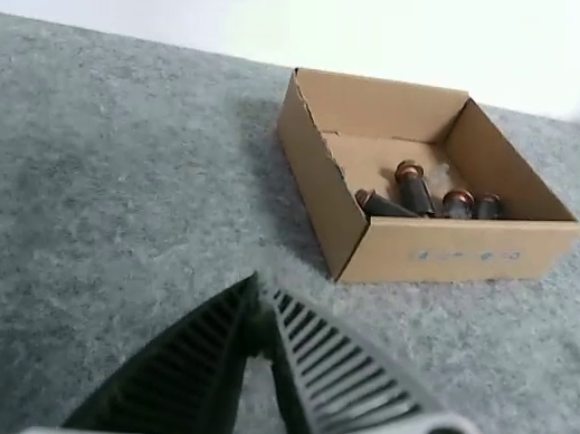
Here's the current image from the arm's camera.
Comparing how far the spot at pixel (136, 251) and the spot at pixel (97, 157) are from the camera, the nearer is the spot at pixel (136, 251).
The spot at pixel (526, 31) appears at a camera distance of 0.47 m.
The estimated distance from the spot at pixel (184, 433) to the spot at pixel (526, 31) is 0.50 m.
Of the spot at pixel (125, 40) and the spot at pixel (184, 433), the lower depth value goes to the spot at pixel (184, 433).
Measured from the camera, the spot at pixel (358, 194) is 0.32 m away.
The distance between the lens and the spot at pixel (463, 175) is 0.40 m.
